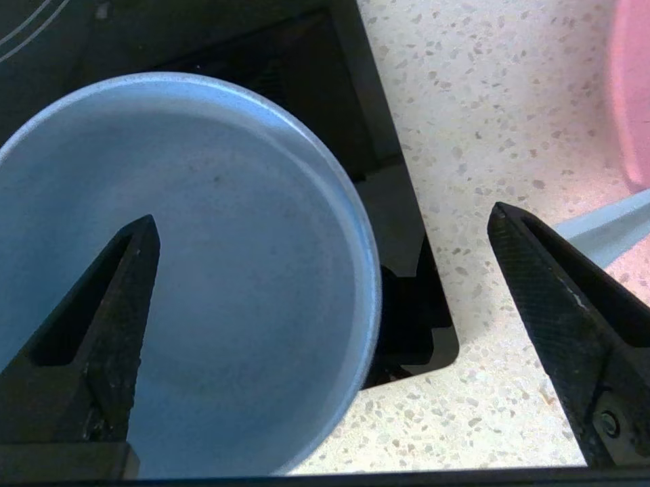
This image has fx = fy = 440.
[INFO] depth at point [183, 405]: 15.6 centimeters
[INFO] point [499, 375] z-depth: 17.0 centimeters
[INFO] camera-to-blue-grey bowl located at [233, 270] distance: 16.4 centimeters
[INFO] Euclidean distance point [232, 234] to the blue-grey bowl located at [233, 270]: 1.4 centimeters
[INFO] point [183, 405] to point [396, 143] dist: 12.5 centimeters
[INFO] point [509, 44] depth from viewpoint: 16.9 centimeters
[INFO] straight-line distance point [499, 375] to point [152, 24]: 18.9 centimeters
